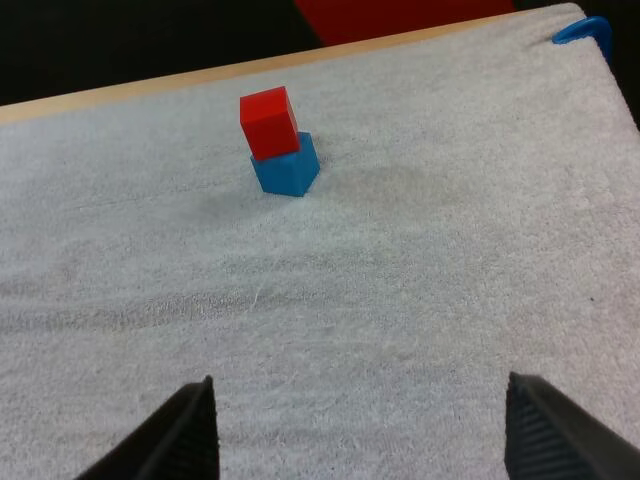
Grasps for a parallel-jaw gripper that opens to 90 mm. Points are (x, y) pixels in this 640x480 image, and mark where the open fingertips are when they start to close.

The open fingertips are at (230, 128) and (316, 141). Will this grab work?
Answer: Yes

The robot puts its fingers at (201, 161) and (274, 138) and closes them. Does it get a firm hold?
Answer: No

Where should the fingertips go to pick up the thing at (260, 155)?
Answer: [[236, 146], [309, 122]]

